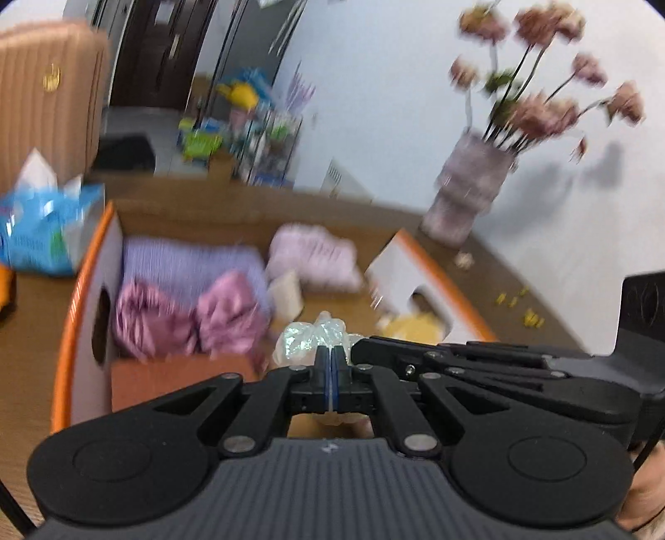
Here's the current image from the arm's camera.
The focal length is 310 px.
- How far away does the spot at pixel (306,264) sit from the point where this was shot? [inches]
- ~11.8 inches
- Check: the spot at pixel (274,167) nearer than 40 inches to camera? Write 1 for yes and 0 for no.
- 0
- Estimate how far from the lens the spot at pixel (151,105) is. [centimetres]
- ~334.9 centimetres
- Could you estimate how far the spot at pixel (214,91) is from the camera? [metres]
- ~2.341 metres
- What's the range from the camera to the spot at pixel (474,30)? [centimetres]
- ~26.6 centimetres
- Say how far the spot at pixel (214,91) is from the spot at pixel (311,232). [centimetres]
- ~282.7 centimetres
